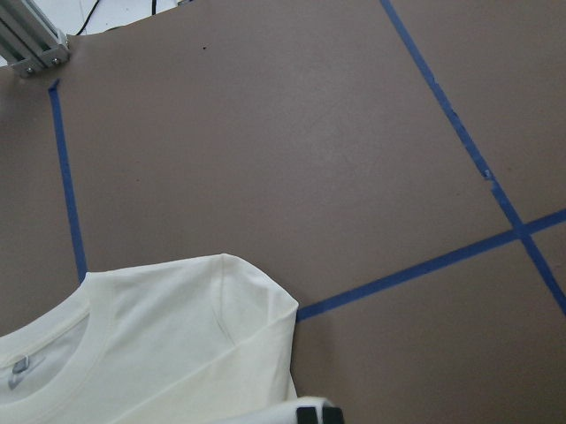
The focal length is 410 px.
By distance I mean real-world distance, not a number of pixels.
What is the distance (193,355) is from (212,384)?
0.099 ft

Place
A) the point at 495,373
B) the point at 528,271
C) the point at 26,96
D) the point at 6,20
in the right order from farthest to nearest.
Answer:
the point at 26,96 → the point at 6,20 → the point at 528,271 → the point at 495,373

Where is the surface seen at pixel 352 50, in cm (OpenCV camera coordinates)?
(7.5, -17.7, 45.2)

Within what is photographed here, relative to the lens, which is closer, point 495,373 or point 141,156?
point 495,373

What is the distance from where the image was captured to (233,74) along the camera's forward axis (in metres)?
0.46

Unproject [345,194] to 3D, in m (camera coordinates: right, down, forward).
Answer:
(0.059, -0.015, 0.394)

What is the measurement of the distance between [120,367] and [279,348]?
141mm

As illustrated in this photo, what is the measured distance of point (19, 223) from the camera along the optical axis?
1.402 ft

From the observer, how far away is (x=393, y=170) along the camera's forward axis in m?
0.40

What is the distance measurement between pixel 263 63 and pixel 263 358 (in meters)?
0.31

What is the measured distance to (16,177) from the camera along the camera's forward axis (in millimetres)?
448

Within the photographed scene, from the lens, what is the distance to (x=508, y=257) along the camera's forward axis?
355mm

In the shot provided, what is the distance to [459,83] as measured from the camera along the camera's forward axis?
42.1cm

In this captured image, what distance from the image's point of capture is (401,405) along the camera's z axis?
0.33 metres

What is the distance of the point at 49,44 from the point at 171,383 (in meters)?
0.40

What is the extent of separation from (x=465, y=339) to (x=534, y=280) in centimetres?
7.9

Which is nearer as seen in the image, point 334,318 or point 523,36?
point 334,318

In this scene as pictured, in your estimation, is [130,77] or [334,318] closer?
[334,318]

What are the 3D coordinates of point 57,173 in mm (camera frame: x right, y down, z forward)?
(-246, -40, 443)

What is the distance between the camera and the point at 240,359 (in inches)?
13.70

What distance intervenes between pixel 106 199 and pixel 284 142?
0.19m

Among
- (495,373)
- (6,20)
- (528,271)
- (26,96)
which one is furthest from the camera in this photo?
(26,96)

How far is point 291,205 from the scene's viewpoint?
39.8cm
